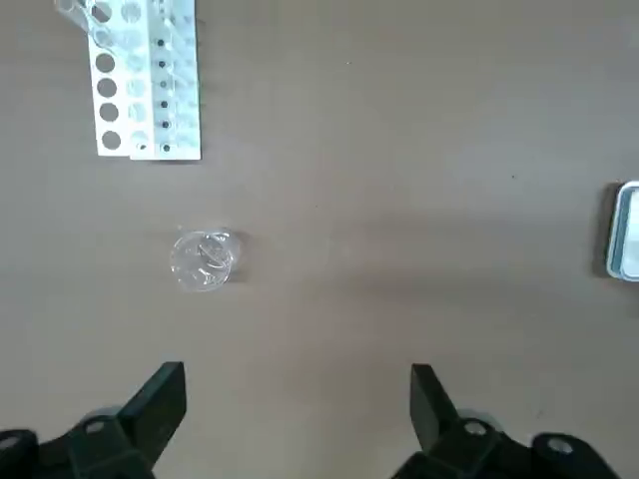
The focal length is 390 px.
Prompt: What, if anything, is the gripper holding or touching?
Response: The gripper does not appear to be holding or touching any object.

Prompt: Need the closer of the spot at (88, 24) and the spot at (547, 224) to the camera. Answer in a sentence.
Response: Of the spot at (88, 24) and the spot at (547, 224), nearest the camera position is the spot at (88, 24).

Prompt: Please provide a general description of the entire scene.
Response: The photograph shows a plain greyish-brown surface viewed from above. A white and translucent rack with rows of holes stands at the upper left, a small clear round vessel lies below it, and part of a clear container with rounded corners appears at the right edge. Black gripper parts are visible along the bottom.

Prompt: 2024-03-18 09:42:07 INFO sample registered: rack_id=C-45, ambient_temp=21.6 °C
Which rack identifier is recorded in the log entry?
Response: C-45

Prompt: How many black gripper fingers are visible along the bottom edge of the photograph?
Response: Two fingers

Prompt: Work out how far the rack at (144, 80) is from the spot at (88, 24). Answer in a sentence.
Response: The actual distance between the rack at (144, 80) and the spot at (88, 24) is close to 7.3 centimeters.

